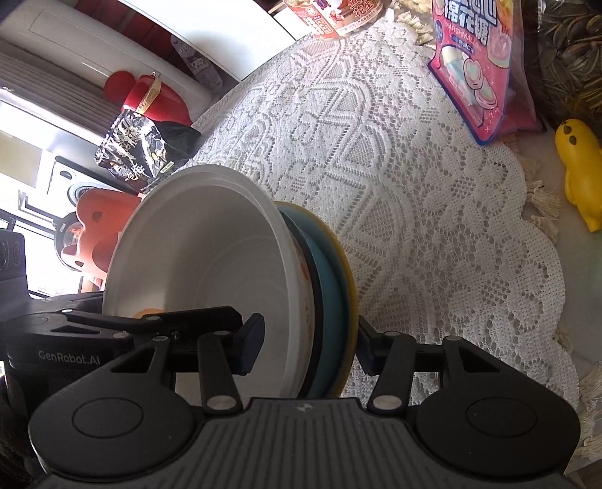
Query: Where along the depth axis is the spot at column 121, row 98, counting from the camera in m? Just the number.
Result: 1.153
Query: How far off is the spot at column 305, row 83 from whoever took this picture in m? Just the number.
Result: 0.321
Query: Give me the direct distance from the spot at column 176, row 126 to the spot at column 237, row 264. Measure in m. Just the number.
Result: 0.407
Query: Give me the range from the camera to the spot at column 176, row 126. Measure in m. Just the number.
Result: 0.430
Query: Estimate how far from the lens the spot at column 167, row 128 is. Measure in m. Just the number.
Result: 0.417
